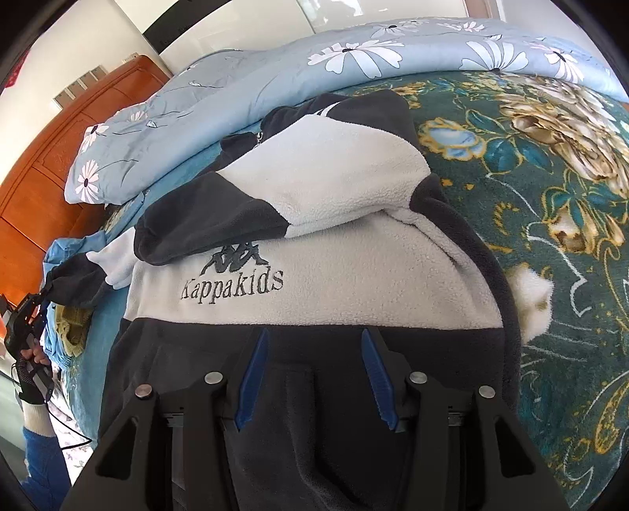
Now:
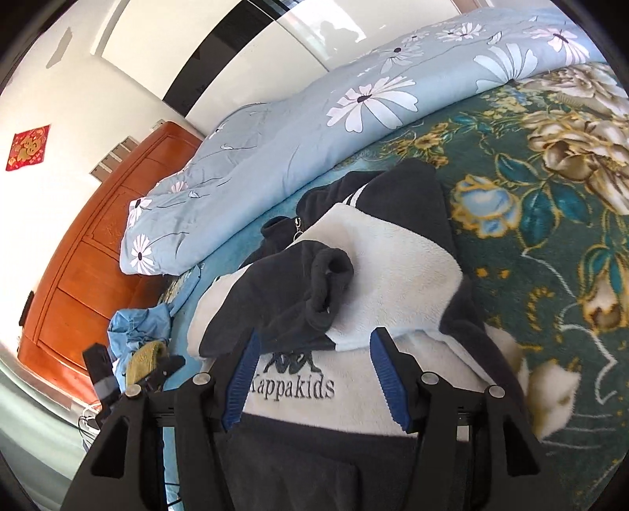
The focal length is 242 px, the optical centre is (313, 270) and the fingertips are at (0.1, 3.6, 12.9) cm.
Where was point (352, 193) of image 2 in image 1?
[323, 107]
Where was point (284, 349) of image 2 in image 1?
[225, 243]
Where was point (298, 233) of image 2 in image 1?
[260, 142]
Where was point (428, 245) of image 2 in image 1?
[399, 141]
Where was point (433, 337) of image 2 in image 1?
[402, 220]
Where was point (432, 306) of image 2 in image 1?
[401, 185]
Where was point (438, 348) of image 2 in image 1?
[407, 231]
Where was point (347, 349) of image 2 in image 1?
[301, 233]
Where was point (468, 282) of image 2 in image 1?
[436, 177]
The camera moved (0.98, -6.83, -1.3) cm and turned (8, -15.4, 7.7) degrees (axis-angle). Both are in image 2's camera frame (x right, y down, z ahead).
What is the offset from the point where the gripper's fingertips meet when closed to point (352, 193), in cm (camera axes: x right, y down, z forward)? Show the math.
Same point in image 1: (323, 107)
Lens distortion: too large to triangulate
Depth ≈ 26.1 cm
Right of the camera ≈ 4.3 cm
Down from the camera ≈ -8.7 cm
Offset = (right, down, depth) - fingertips = (4.3, -8.7, 26.1) - (0.1, 3.6, 12.9) = (4.2, -12.3, 13.2) cm
Is that point where the fingertips would close? no
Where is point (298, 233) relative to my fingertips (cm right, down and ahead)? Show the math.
Same point in image 1: (260, 142)
Lens distortion: too large to triangulate
Depth ≈ 33.1 cm
Right of the camera = (x - centre x) * depth / focal length = (298 - 313) * 33.1 / 242 = -2.1 cm
Down from the camera = (y - centre y) * depth / focal length = (233 - 270) * 33.1 / 242 = -5.1 cm
Offset = (right, down, depth) - fingertips = (-2.1, -5.1, 33.1) - (0.1, 3.6, 12.9) = (-2.2, -8.7, 20.2) cm
Is that point where the fingertips would close? no
